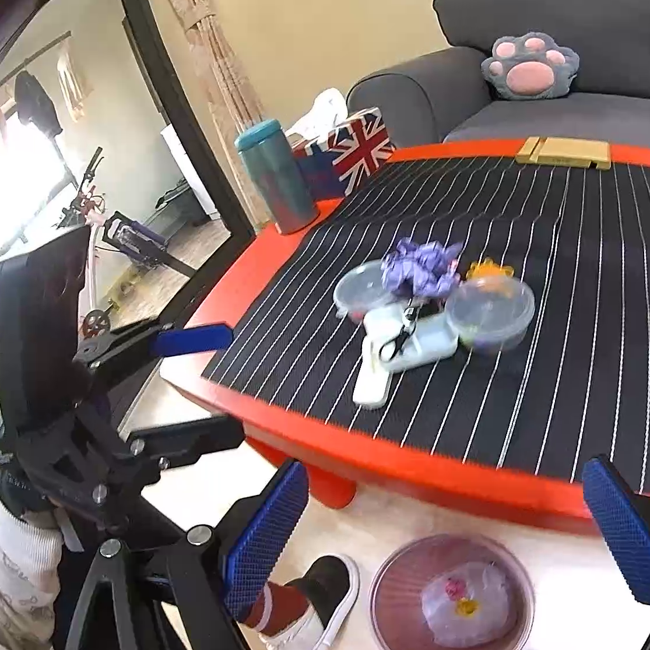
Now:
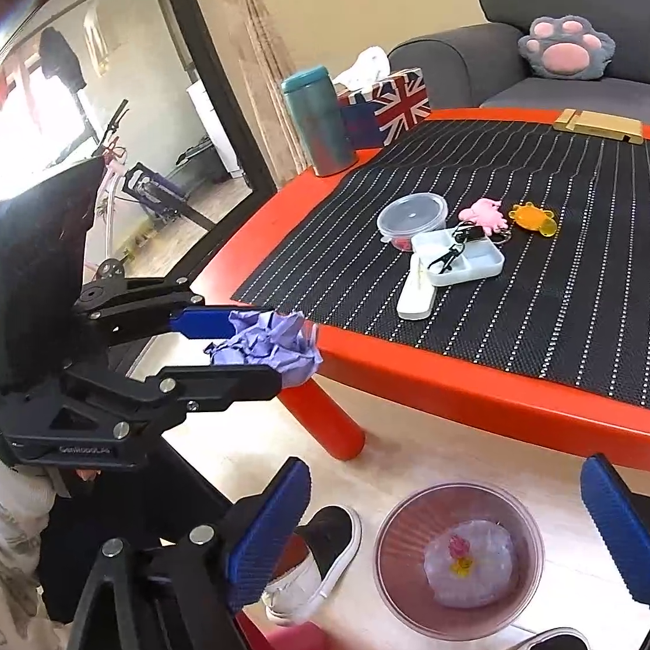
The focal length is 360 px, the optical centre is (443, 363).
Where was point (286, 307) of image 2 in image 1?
[252, 389]
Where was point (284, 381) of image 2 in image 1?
moved
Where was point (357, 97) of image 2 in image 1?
[313, 148]
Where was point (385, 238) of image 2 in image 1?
[341, 312]
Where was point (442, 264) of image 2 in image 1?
[393, 347]
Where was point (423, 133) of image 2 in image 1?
[383, 179]
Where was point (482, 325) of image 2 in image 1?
[438, 412]
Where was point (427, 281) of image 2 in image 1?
[380, 367]
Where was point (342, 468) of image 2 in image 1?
[335, 515]
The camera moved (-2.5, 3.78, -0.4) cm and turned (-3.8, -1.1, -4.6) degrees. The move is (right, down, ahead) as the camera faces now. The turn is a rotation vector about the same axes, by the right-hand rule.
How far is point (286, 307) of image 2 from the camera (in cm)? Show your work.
Same point in image 1: (252, 389)
Lens distortion: too large to triangulate
Estimated depth ≈ 27.9 cm
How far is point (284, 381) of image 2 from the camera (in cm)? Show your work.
Same point in image 1: it moved, so can't triangulate
Estimated depth ≈ 14.3 cm
